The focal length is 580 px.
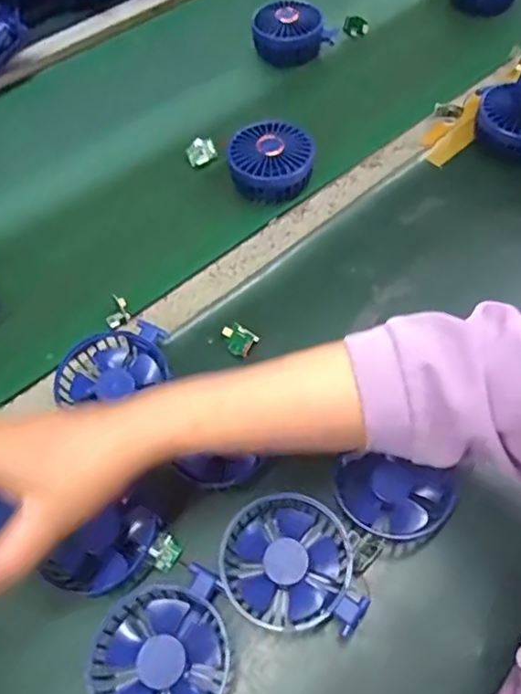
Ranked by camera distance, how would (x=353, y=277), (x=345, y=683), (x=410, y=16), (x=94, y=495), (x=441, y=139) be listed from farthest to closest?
(x=410, y=16) → (x=441, y=139) → (x=353, y=277) → (x=345, y=683) → (x=94, y=495)

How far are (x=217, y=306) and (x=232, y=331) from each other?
0.108 feet

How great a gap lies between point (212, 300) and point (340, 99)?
0.399 meters

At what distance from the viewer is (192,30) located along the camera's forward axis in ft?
2.542

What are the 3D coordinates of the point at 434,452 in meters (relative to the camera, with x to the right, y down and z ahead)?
(0.109, 0.066, 0.362)

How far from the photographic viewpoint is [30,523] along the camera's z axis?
310mm

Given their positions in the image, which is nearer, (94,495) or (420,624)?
(94,495)

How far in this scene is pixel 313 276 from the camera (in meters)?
0.538

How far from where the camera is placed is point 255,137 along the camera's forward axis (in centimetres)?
59.2

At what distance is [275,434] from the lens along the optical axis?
335 mm

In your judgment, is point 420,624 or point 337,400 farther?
point 420,624

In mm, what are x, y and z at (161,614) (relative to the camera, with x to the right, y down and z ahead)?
(-67, 183, 402)

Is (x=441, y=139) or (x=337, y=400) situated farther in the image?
(x=441, y=139)

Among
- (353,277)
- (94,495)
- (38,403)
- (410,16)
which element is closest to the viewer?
(94,495)

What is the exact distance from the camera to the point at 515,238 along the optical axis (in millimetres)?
569

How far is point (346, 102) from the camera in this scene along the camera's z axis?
777 mm

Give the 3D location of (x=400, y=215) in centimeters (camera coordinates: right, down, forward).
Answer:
(13.8, -13.0, 57.1)

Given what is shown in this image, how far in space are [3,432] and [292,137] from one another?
0.410m

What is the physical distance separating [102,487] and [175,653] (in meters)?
0.141

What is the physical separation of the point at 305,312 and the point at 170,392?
225mm

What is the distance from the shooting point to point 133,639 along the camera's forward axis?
1.260ft

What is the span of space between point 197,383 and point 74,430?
0.238 feet

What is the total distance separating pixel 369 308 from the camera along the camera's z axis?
1.769ft
